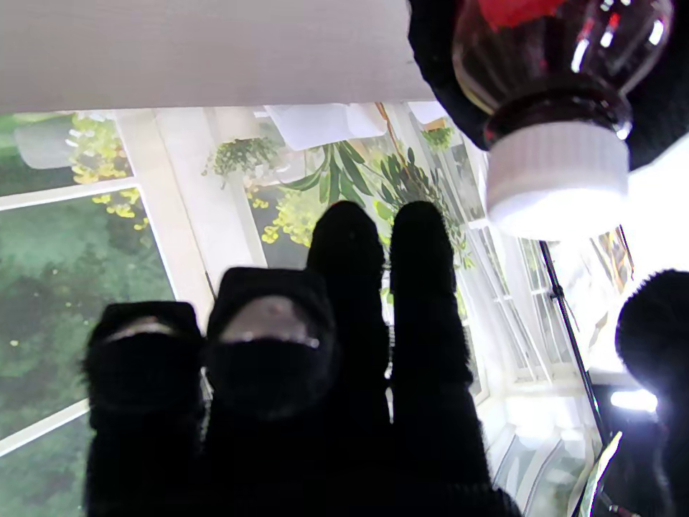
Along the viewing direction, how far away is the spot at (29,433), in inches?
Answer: About 13.1 in.
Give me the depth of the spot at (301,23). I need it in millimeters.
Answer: Close to 381 mm.
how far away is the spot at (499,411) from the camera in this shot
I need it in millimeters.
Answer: Its depth is about 943 mm.
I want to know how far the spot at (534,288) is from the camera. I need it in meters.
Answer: Somewhere near 1.215 m.
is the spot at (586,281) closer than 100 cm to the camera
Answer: No
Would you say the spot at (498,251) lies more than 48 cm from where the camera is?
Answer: Yes
